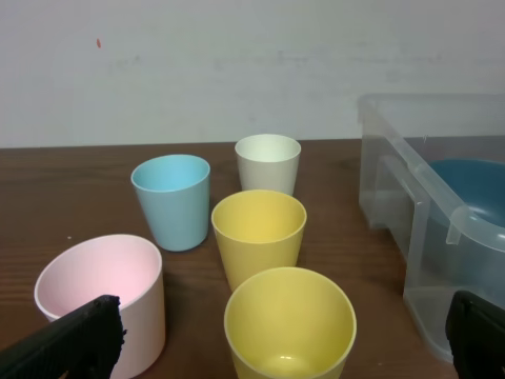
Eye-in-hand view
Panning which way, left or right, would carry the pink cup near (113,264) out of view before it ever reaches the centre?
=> right
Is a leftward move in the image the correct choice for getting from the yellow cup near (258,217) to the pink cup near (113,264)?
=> yes
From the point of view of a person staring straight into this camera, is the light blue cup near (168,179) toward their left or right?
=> right
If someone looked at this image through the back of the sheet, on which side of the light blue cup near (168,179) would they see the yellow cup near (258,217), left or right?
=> left
